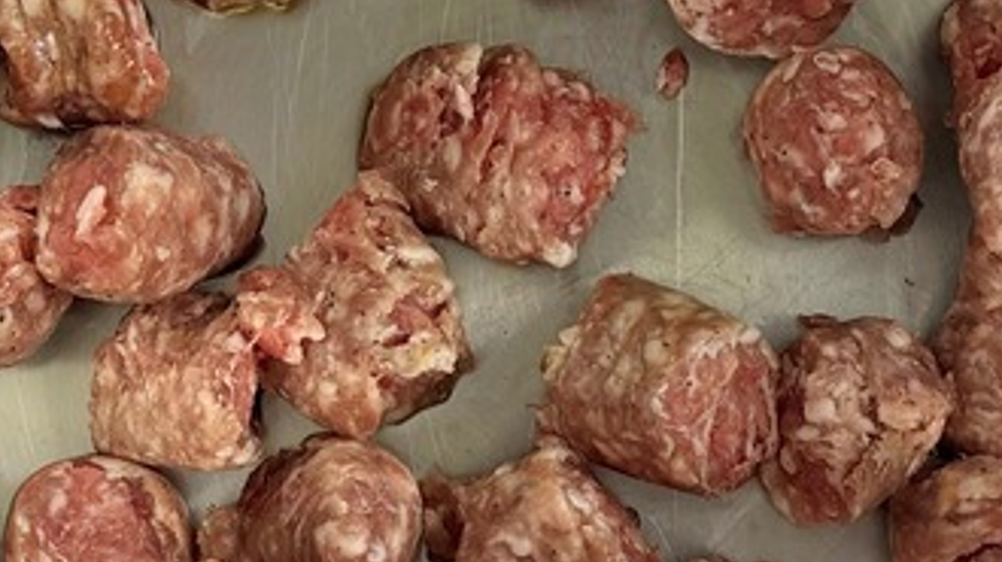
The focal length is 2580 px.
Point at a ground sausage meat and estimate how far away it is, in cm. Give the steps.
Position in the image: (499, 150)
Edges: (368, 104), (611, 189)
Size in the image = √((611 − 368)² + (189 − 104)²) = 257 px
Real size ≈ 4.9 cm
Depth = focal length × real size ÷ size in the image = 2580 × 4.9 ÷ 257 = 49.2 cm
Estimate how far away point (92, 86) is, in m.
0.495
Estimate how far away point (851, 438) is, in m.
0.490
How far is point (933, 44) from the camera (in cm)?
51.8
